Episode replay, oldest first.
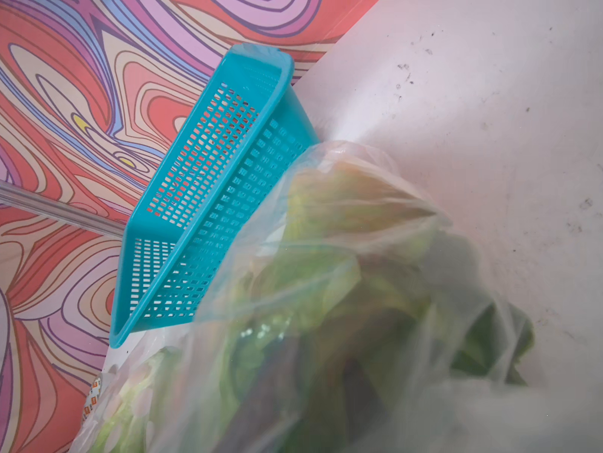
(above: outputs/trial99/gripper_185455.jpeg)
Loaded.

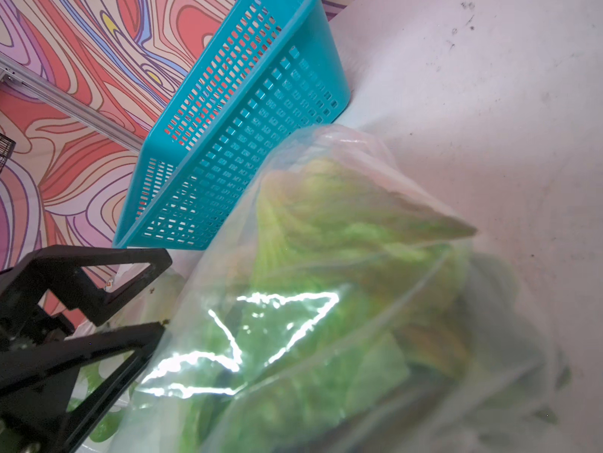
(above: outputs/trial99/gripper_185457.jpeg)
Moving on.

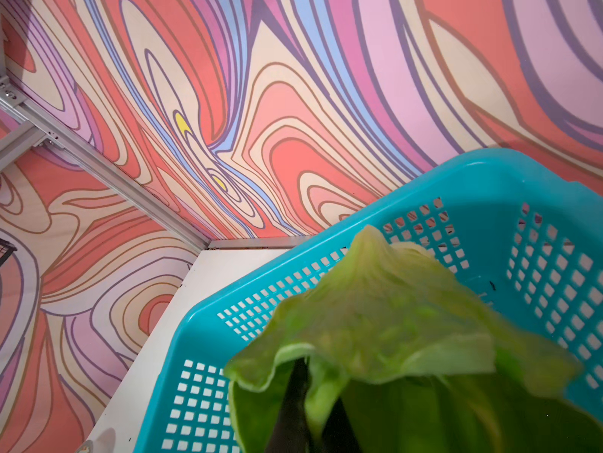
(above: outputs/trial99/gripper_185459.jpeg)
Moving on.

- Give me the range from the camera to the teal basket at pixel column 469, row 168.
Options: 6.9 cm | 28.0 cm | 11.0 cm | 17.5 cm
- 17.5 cm
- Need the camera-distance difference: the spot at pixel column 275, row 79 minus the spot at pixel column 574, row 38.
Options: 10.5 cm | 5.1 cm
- 10.5 cm
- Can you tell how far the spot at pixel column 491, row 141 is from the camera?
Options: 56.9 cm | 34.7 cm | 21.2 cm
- 21.2 cm
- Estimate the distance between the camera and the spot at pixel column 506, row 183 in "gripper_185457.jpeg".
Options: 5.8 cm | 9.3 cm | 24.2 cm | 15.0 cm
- 15.0 cm
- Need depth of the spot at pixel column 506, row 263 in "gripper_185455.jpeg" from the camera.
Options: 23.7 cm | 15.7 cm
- 15.7 cm
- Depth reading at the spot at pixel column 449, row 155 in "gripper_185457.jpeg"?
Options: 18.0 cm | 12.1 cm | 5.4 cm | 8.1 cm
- 18.0 cm
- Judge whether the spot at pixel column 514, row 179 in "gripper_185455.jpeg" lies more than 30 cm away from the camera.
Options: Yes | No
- No
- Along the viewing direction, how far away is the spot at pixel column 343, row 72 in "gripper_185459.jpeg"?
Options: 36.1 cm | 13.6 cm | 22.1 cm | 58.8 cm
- 22.1 cm
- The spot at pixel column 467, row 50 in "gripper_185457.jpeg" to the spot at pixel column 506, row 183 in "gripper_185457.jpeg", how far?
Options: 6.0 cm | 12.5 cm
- 12.5 cm
